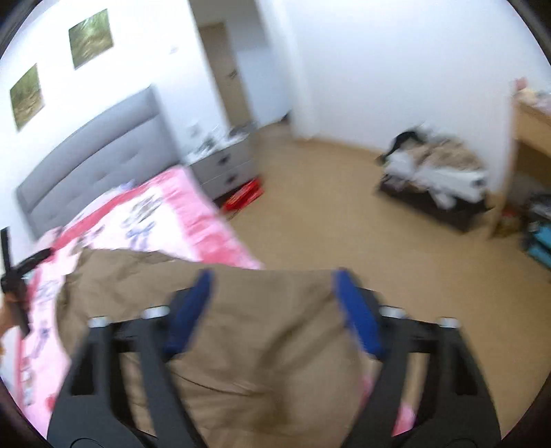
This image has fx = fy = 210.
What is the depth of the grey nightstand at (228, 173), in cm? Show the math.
Physical size ~ 31.8 cm
Edges: (217, 148), (235, 188)
Apparent size = sqrt((235 - 217)**2 + (188 - 148)**2) = 44 px
Distance from the camera = focal length * physical size / apparent size = 210 * 31.8 / 44 = 151.8 cm
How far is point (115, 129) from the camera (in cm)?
112.3
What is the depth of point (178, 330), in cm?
7.1
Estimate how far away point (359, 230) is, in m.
1.066
